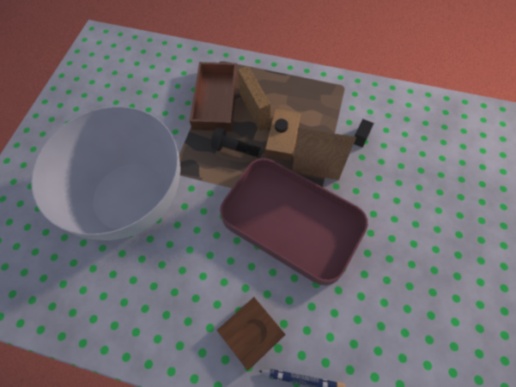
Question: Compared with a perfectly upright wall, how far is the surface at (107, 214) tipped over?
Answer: around 90 degrees

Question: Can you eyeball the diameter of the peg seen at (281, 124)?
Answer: around 2.3cm

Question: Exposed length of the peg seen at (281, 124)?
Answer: around 1.0cm

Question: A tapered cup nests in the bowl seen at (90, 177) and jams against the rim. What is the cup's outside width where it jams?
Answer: around 19.9cm

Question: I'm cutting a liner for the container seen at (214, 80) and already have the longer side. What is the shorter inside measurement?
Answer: around 6.3cm

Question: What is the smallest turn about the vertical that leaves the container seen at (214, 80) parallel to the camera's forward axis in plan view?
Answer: around 5 degrees

